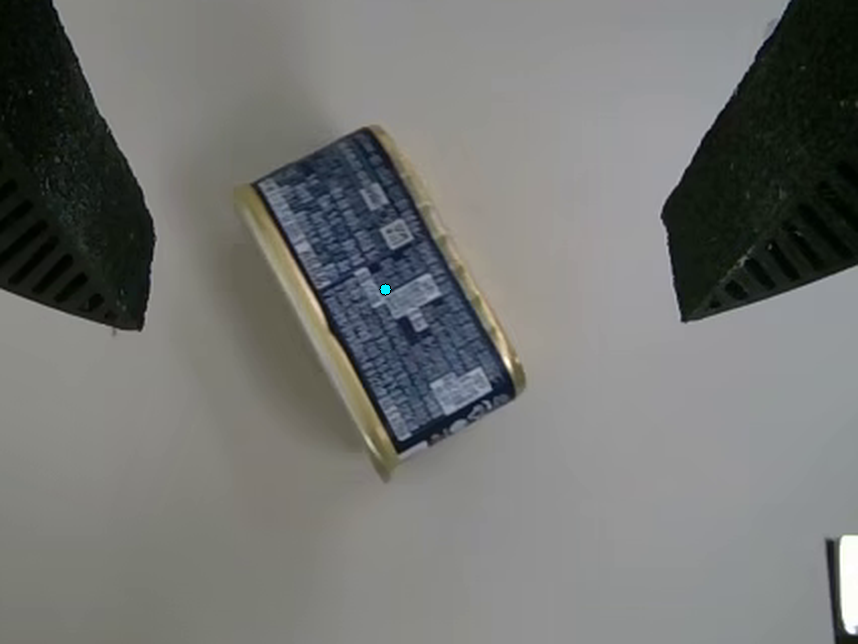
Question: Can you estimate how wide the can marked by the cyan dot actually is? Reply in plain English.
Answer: Around 4.9 centimetres, I'd say.

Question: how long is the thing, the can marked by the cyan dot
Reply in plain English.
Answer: About 9.1 centimetres.

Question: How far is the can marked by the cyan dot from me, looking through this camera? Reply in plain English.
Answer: The can marked by the cyan dot sits about 22.6 centimetres away.

